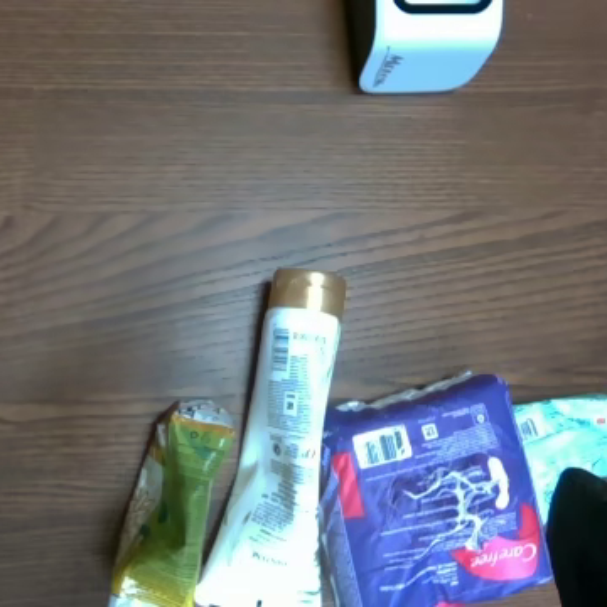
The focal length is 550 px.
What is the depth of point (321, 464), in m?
0.321
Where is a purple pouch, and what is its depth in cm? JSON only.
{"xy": [430, 528], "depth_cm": 30.9}
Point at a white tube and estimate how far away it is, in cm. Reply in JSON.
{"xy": [262, 570], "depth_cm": 31.4}
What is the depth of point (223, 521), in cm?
33.5
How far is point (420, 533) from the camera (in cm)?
30.8
